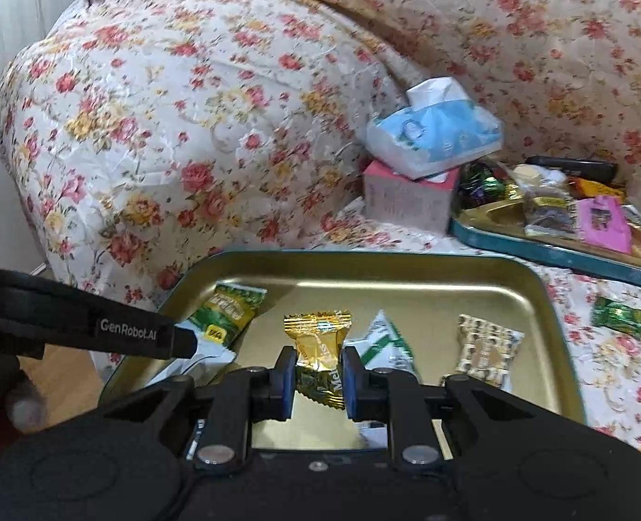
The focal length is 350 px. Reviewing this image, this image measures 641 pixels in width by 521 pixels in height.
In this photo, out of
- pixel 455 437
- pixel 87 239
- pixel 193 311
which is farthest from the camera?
pixel 193 311

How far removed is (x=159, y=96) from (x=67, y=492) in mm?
305

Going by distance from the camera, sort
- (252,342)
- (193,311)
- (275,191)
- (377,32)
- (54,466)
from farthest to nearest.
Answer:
1. (377,32)
2. (275,191)
3. (193,311)
4. (252,342)
5. (54,466)

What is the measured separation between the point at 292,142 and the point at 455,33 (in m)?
0.254

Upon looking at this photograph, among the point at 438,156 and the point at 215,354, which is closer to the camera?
the point at 215,354

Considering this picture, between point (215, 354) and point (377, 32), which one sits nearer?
point (215, 354)

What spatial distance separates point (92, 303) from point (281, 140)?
25.0cm

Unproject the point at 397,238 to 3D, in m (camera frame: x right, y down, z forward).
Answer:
(0.083, -0.024, 0.371)

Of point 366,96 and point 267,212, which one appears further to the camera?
point 366,96

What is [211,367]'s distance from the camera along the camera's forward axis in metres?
0.233

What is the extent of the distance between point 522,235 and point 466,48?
245 mm

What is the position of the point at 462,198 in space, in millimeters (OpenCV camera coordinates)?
(154, -67, 354)

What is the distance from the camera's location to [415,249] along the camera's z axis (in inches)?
13.87

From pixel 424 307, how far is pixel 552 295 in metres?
0.124

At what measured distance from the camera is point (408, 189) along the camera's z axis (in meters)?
0.355

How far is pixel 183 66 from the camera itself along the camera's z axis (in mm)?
278

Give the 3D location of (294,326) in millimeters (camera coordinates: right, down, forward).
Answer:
(-12, 29, 154)

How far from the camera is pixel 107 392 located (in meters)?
0.194

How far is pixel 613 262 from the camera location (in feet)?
0.829

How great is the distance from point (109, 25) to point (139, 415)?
0.410 m

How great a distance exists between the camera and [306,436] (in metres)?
0.202

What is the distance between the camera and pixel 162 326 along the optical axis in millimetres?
138

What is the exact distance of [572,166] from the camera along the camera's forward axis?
359 mm
